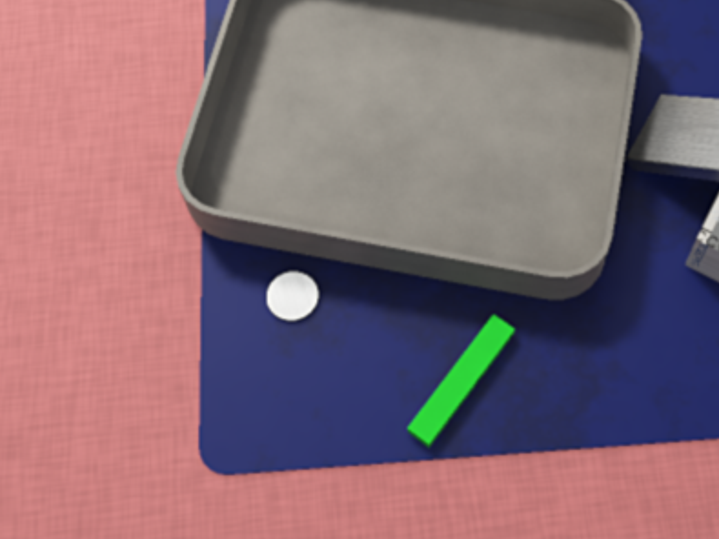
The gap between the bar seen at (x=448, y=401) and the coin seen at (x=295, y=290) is 7.1 cm.
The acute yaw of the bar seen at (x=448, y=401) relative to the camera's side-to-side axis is 52°.
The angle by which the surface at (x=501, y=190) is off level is 0°.
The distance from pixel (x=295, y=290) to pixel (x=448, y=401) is 9.1 cm.
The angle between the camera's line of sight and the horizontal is 68°.
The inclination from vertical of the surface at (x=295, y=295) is 90°.
